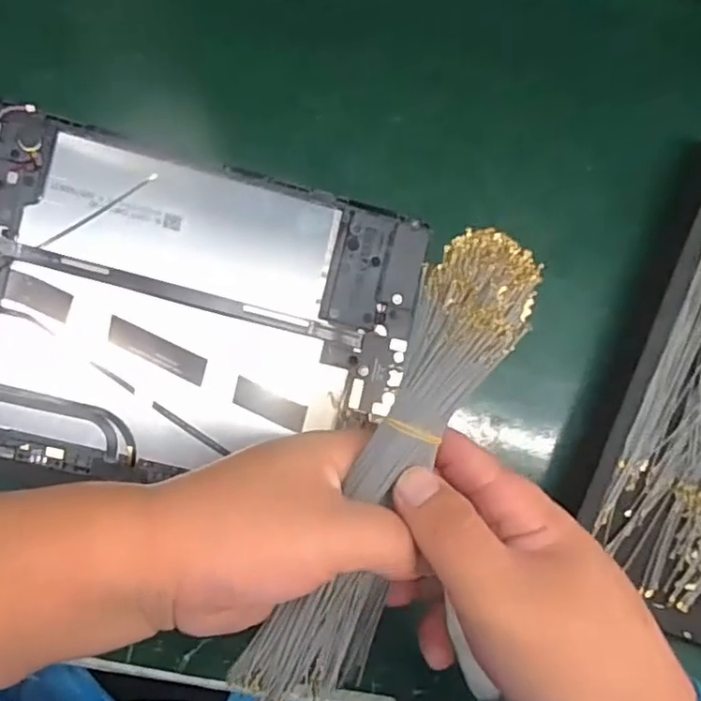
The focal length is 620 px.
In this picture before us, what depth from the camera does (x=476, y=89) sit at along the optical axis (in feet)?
1.131

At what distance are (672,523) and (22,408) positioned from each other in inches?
12.95

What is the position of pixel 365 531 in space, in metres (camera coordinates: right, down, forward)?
(0.004, 0.060, 0.200)

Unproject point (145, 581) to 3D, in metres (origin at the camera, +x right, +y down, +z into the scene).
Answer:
(-0.065, 0.073, 0.183)

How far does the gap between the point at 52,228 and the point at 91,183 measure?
0.086ft

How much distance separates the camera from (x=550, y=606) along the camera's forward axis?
0.193 meters

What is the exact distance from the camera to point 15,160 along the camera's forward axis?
0.878 feet

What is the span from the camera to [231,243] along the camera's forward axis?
291 millimetres

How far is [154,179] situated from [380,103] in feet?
0.401

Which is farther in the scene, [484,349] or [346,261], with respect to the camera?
[346,261]

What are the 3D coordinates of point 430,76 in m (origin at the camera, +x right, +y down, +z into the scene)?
(0.036, -0.132, 0.342)

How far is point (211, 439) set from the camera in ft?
0.911

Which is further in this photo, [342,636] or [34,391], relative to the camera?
[34,391]

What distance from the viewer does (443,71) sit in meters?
0.343

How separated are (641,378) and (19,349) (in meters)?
0.301

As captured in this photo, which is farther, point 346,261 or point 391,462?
point 346,261

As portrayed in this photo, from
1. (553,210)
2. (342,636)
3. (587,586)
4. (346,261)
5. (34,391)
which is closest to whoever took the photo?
(587,586)

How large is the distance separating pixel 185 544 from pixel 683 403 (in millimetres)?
279

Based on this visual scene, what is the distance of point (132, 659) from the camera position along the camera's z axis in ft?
0.917

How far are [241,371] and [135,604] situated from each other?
0.402 feet

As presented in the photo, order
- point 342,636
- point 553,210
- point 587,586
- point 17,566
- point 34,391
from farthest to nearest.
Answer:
point 553,210 → point 34,391 → point 342,636 → point 587,586 → point 17,566

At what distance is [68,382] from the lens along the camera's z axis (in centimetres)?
26.4

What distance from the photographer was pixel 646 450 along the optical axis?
1.122 feet
